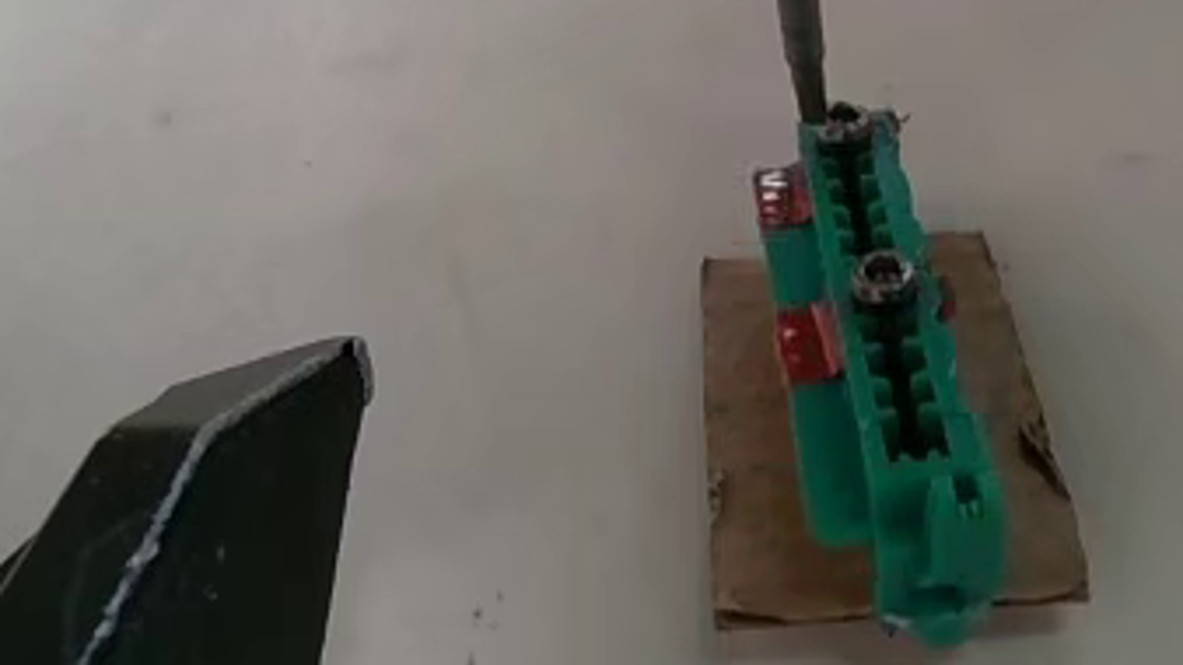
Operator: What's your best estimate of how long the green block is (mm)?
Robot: 40
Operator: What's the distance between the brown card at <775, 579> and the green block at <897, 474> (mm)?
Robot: 19
